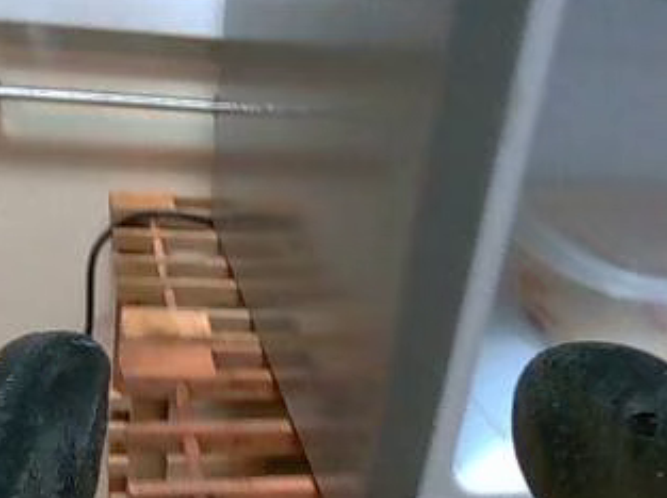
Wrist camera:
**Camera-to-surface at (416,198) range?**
28.5 cm.

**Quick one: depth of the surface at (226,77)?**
63.0 cm.

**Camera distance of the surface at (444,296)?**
29.1 cm.

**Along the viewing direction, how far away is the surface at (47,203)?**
67.7 cm.

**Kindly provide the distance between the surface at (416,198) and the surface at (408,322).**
4.3 cm.

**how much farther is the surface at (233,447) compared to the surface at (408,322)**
12.4 cm.

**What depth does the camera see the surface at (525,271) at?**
44.4 cm.

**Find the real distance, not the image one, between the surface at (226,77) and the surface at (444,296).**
38.4 cm.

